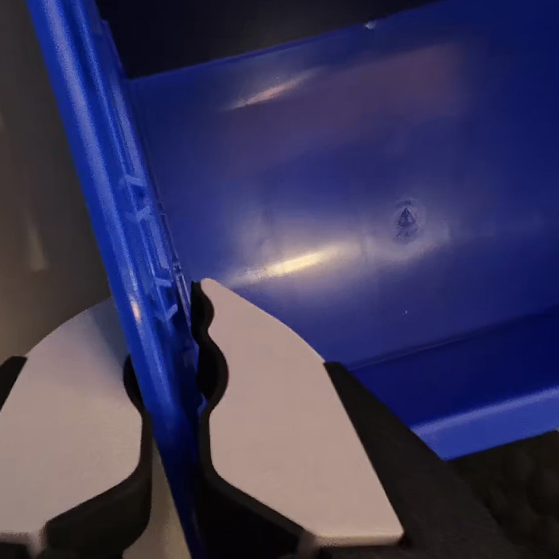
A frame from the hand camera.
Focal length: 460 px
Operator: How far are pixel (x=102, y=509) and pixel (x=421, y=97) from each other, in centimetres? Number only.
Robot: 18.7
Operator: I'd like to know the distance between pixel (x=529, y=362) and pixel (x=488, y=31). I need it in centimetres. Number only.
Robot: 12.4
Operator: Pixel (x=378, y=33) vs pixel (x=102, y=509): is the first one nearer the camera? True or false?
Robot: false
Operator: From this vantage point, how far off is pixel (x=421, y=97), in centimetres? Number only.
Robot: 19.8
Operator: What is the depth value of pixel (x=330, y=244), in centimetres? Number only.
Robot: 19.3
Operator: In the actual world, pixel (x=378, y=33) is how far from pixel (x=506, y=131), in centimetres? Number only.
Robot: 6.4
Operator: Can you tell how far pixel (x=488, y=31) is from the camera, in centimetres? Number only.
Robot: 20.3
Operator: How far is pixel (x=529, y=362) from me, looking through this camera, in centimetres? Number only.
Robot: 18.6
